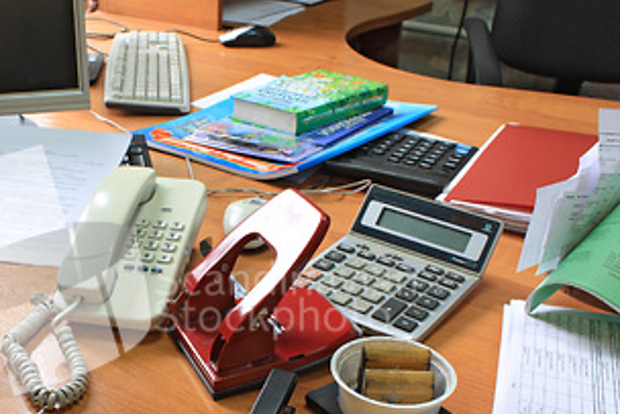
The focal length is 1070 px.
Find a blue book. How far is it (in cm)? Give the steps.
Position in the image: (266, 168)
Edge pixels: (149, 145), (437, 107)
Size in pixels = √((437 − 149)² + (145 − 107)²) = 290 px
Actual size ≈ 34.3 cm
Depth = focal length × actual size / size in pixels = 1070 × 34.3 / 290 = 126.6 cm
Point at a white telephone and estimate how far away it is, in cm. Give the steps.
Position in the image: (113, 270)
Edge pixels: (29, 394), (180, 178)
Size in pixels = √((180 − 29)² + (394 − 178)²) = 264 px
Actual size ≈ 23.5 cm
Depth = focal length × actual size / size in pixels = 1070 × 23.5 / 264 = 95.2 cm
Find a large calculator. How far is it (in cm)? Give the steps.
Position in the image: (404, 264)
Edge pixels: (296, 284), (500, 231)
Size in pixels = √((500 − 296)² + (284 − 231)²) = 211 px
Actual size ≈ 19.0 cm
Depth = focal length × actual size / size in pixels = 1070 × 19.0 / 211 = 96.4 cm
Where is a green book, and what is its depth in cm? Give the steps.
Position in the image: (308, 100)
Edge pixels: (233, 111), (388, 90)
Size in pixels = √((388 − 233)² + (111 − 90)²) = 156 px
Actual size ≈ 18.3 cm
Depth = focal length × actual size / size in pixels = 1070 × 18.3 / 156 = 125.5 cm
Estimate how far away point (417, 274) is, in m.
0.959
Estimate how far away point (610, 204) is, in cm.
97.9
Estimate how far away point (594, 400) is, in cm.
83.4
